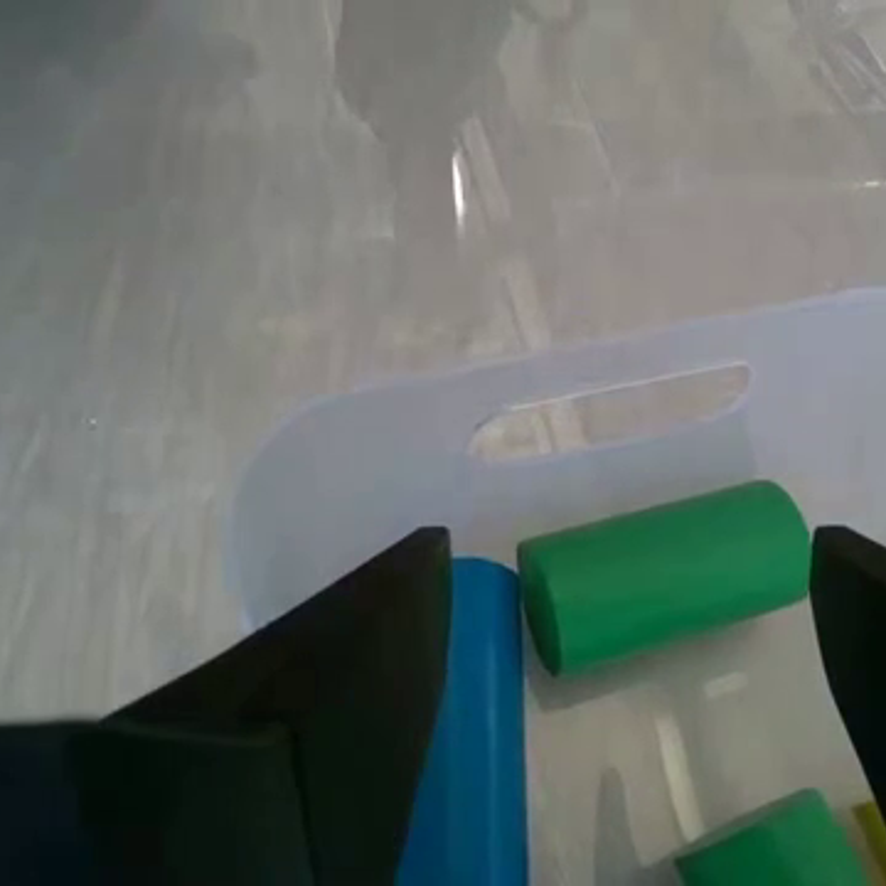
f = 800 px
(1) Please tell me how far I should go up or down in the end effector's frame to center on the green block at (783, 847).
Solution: It's 6.3 centimeters down.
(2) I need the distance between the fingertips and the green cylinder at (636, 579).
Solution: About 5.8 centimeters from the green cylinder at (636, 579).
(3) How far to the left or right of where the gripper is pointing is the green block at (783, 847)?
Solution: Approximately 3.1 centimeters right.
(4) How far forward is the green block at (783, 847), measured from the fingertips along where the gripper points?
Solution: 1.3 centimeters forward.
